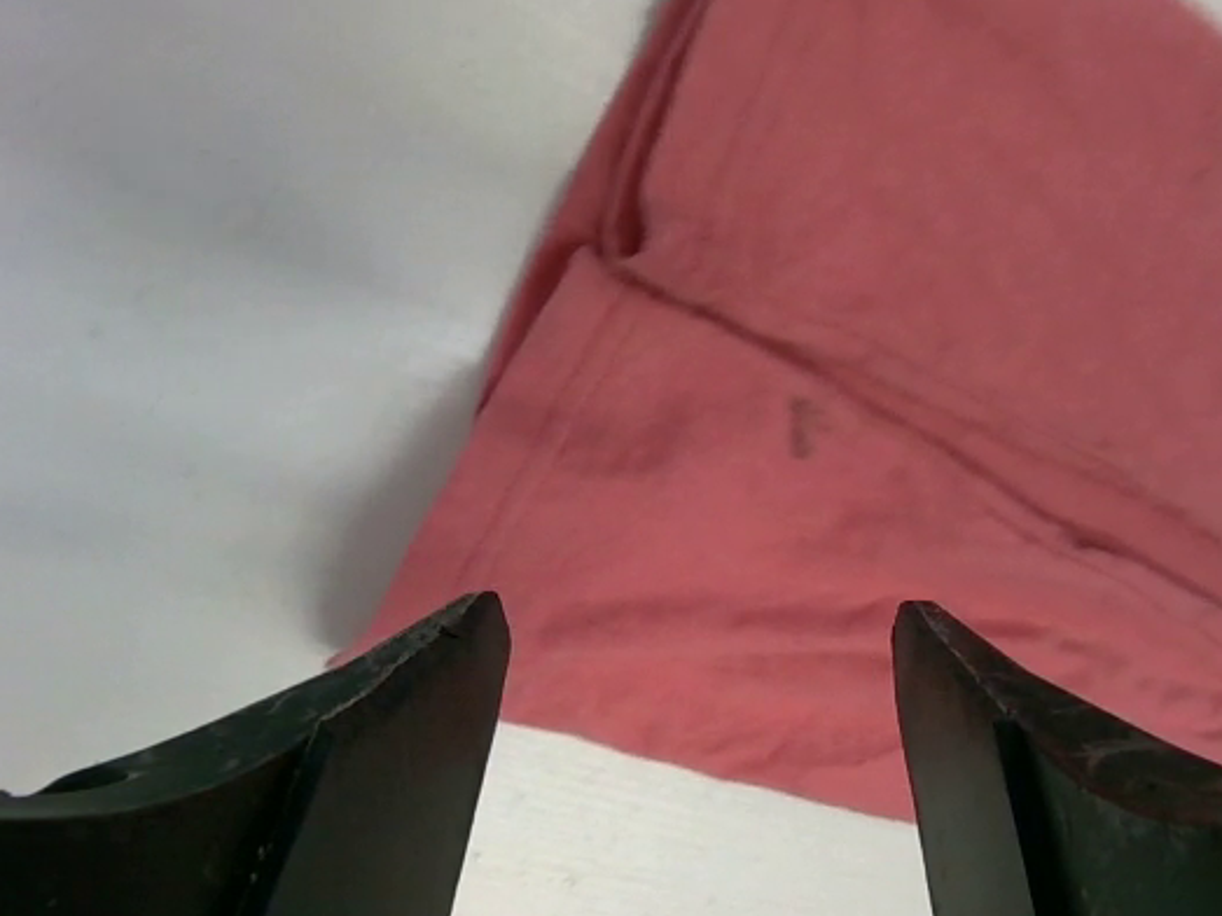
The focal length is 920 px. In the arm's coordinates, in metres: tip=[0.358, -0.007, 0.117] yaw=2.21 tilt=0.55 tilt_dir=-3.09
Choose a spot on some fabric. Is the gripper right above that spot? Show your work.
Fabric: pixel (949, 283)
Spot straight below the gripper: (595, 443)
Gap right in the image: about 0.096 m
Gap up in the image: about 0.032 m
Image right, in the arm's axes = (cos(yaw), sin(yaw)) = (cos(2.21), sin(2.21)) = (-0.597, 0.803)
Image up, in the arm's axes = (-sin(yaw), cos(yaw)) = (-0.803, -0.597)
Move = gap right * image right + gap up * image up = 0.096 * (-0.597, 0.803) + 0.032 * (-0.803, -0.597) = (-0.083, 0.058) m
New position = tip + move = (0.358, -0.007) + (-0.083, 0.058) = (0.275, 0.051) m
Distance to move = sqrt((-0.083)^2 + 0.058^2) = 0.101 m
Lined up (within 0.02 m)? 0.101 >= 0.02, so no
